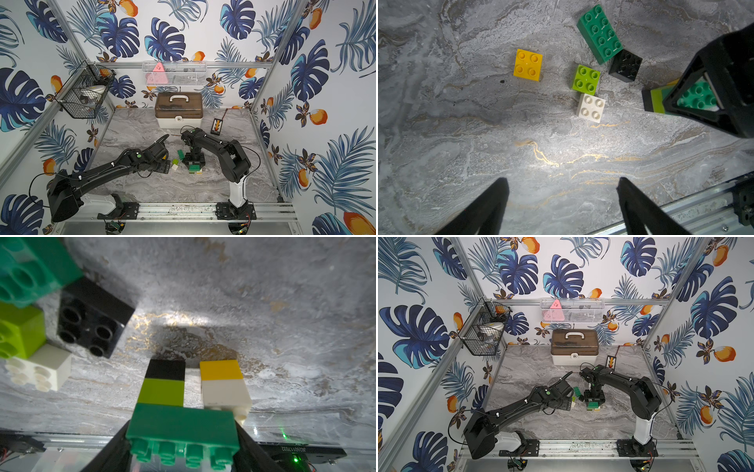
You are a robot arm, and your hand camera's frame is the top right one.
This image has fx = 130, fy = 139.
The approach depth from the fingertips to the long green brick seen at [599, 33] is about 14 cm.
The arm's lateral step to align the jaws with the long green brick seen at [599, 33] is 5 cm to the right.
In the wrist camera image, pointing straight at the long green brick seen at [599, 33] requires the gripper to move up.
